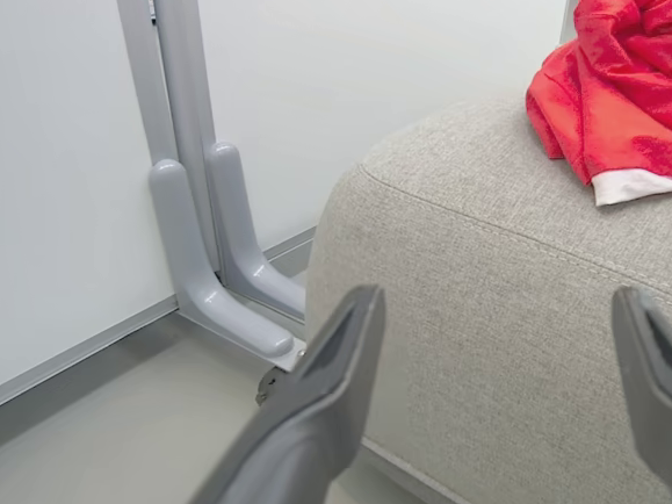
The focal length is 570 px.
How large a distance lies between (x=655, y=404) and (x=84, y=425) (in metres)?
0.658

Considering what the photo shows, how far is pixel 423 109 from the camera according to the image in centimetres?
95.9

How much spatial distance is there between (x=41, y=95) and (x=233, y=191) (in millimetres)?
217

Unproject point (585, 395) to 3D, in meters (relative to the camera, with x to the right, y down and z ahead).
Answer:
(0.135, 0.080, 0.290)

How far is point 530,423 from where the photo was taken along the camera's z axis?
1.054ft

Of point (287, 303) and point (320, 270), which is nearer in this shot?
point (320, 270)

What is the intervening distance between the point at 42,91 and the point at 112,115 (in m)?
0.062

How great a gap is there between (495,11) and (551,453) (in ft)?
2.977

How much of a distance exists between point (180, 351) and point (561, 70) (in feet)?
1.787

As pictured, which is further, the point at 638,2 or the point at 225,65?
the point at 225,65

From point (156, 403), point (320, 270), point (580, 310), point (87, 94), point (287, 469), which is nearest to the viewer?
point (287, 469)

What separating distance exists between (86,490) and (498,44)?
95.2 cm

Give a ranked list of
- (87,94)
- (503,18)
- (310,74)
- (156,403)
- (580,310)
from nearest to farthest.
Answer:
(580,310) < (87,94) < (156,403) < (310,74) < (503,18)

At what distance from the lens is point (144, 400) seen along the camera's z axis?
26.24 inches

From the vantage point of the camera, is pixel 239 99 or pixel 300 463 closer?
pixel 300 463

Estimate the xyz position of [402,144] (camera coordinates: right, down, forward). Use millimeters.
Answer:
(49, -79, 424)

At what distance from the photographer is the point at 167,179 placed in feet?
2.106

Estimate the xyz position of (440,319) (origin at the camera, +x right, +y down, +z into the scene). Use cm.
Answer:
(6.5, 4.3, 35.2)

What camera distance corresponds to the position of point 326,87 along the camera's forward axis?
2.548 ft

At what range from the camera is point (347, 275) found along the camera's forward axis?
16.15 inches

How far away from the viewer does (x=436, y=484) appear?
1.364 feet

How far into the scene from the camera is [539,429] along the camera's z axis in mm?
318

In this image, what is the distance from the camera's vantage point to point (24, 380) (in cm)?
61.0
